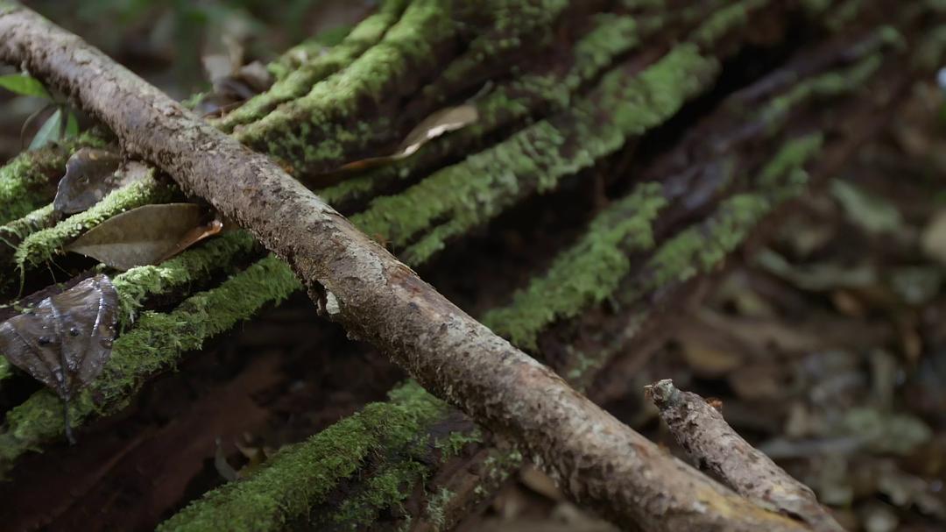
- Distance from the spot at pixel (478,180) to the forest debris at (146,234)? No need to be exact. Tell me briefly.
- Roughly 20 cm in a straight line.
- How far away does the forest debris at (146,234) sit from the point where this was shot? No need to be exact. Answer in a sentence.
- I'd say 60 cm.
- How far from the camera would you say the spot at pixel (60,116) is? No need to be exact. Answer in a sentence.
- The camera is 70 cm from the spot at pixel (60,116).
- From the spot at pixel (455,34), how far is the spot at pixel (60,116)? No need to be exact. Tell me briefly.
- approx 24 cm
- Does the spot at pixel (455,34) sit beyond the 180 cm mark from the camera? Write 1 for yes and 0 for no.
- 0
- Check whether the distance from the camera to the spot at pixel (654,91) is below 33 cm. Write 1 for yes and 0 for no.
- 0
- Camera-to-spot at pixel (478,180) range? No need to be exact. Answer in a sentence.
- It's roughly 70 cm from the lens.
